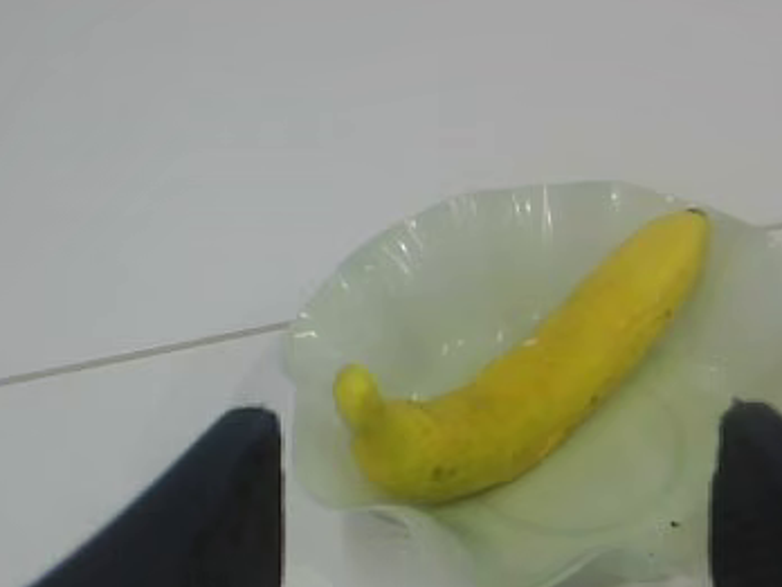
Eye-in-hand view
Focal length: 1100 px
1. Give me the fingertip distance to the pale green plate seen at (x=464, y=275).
371 mm
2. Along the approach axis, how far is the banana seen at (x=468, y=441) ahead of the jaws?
241 mm
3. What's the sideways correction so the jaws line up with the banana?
8 mm left
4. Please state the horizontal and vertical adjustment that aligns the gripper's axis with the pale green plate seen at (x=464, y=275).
11 mm left / 135 mm down
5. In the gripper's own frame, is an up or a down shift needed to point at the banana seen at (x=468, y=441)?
down
